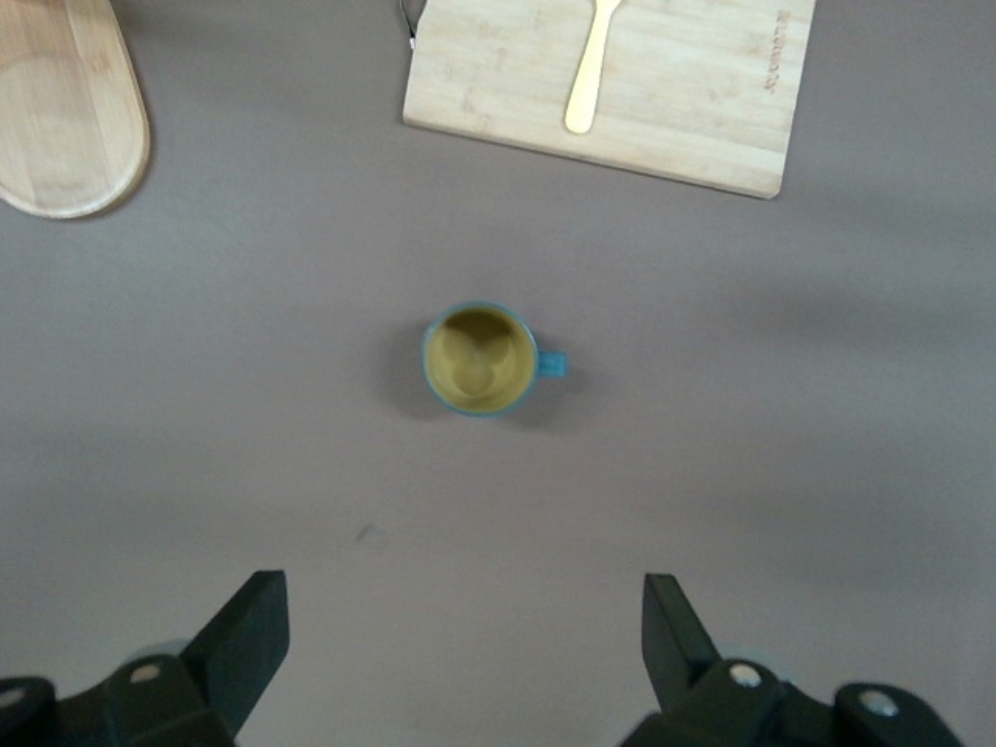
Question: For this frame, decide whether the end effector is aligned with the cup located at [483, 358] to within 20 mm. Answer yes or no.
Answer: No.

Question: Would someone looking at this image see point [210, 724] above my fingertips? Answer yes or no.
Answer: No.

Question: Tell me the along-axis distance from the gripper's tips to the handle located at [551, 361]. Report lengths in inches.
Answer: 11.3 in.

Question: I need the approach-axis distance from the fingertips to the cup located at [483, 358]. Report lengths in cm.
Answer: 35.9 cm.

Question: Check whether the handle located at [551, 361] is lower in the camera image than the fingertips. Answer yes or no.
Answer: No.

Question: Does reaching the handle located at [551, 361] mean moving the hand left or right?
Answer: Right.

